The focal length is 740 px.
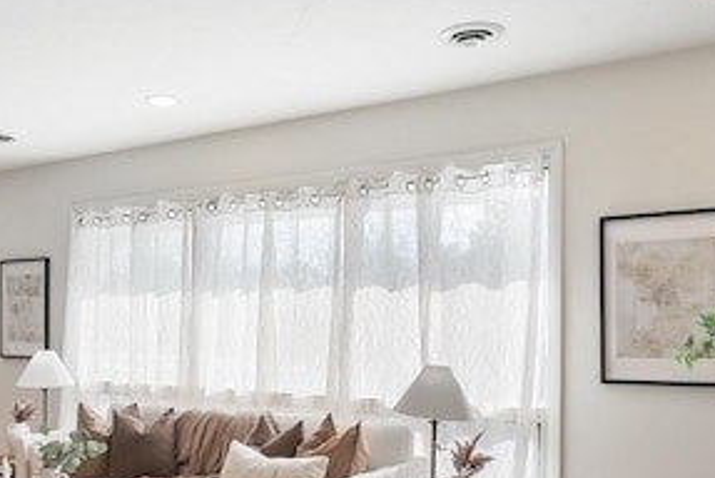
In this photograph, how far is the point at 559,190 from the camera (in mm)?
3679

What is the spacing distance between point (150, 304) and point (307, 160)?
1405mm

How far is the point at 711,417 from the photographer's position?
329 centimetres

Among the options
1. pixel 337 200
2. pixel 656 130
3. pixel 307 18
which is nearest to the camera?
pixel 307 18

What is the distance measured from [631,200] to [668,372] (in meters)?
0.77

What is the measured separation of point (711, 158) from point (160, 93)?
2529 mm

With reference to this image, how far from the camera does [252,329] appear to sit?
4335 mm

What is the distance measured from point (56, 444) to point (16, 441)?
3.32 feet

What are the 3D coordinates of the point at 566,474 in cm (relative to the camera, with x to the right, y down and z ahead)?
(96, 111, 351)

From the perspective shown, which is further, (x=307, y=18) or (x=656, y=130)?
(x=656, y=130)

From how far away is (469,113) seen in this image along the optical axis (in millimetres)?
3946

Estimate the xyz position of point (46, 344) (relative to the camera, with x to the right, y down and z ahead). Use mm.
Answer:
(-2308, 775, 5163)

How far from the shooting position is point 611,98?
12.0 ft

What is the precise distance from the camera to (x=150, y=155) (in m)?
4.88

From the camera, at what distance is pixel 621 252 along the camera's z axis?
11.6 feet

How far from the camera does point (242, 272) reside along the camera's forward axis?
4392 mm

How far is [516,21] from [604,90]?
76cm

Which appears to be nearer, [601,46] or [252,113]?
[601,46]

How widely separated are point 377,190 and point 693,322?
163 cm

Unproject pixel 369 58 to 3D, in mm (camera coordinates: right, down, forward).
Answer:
(31, -780, 3456)

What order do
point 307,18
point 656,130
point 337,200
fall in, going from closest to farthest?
point 307,18 < point 656,130 < point 337,200

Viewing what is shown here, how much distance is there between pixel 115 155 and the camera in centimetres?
503
